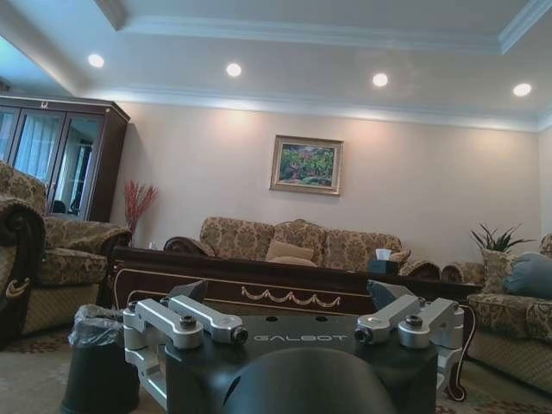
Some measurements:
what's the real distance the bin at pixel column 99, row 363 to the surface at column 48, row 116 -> Roughly 3.68 m.
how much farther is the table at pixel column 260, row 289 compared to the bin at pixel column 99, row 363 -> Roughly 0.58 m.
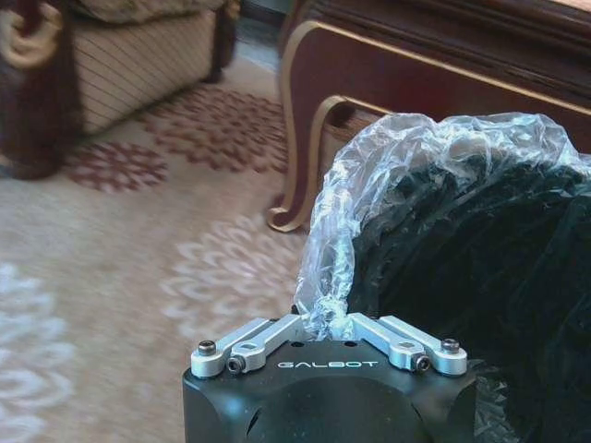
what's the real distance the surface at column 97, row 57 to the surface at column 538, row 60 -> Roughly 0.82 m.
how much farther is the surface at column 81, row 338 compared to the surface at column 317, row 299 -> Roughly 0.33 m.
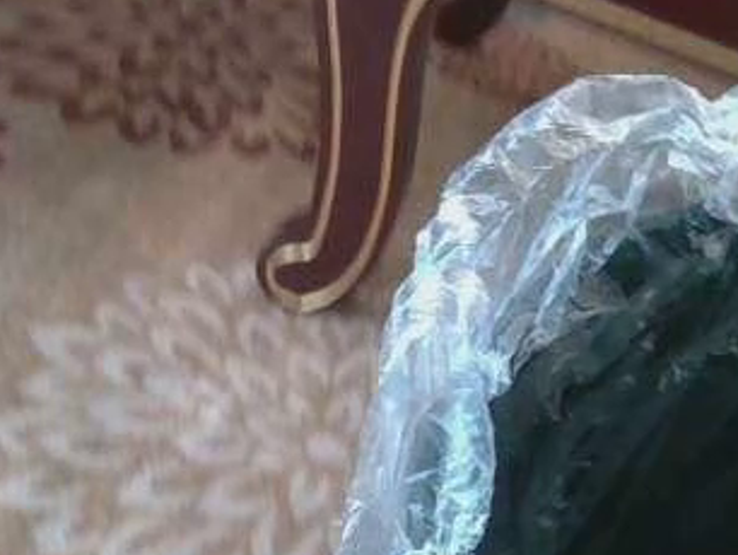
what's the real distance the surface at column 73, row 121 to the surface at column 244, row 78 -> Roughly 0.25 m.
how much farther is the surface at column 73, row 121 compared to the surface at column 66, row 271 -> Roughly 0.18 m.
